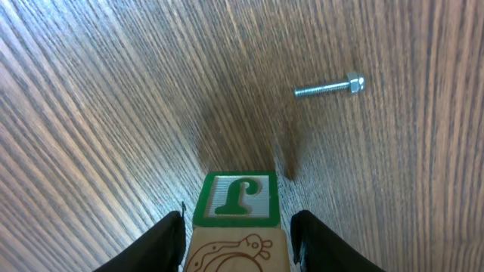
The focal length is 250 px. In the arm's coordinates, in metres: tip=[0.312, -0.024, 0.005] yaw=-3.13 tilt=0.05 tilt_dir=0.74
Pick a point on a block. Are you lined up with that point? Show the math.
Block: at (229, 249)
Going straight down, the gripper lands at: (241, 191)
Error right in the picture ~ -0.003 m
Error up in the picture ~ 0.010 m (measured parallel to the ground, though from here the point appears below the landing spot)
Picture right, in the arm's axes = (cos(yaw), sin(yaw)) = (cos(-3.13), sin(-3.13)) = (-1.000, -0.012)
Picture up, in the arm's axes = (-sin(yaw), cos(yaw)) = (0.012, -1.000)
Move = error right * picture right + error up * picture up = -0.003 * (-1.000, -0.012) + 0.010 * (0.012, -1.000) = (0.003, -0.010) m
Goal = tip + move = (0.312, -0.024) + (0.003, -0.010) = (0.315, -0.034) m
Distance to move = sqrt(0.003**2 + (-0.010)**2) = 0.010 m
Lined up (within 0.02 m)? 0.010 < 0.02, so yes
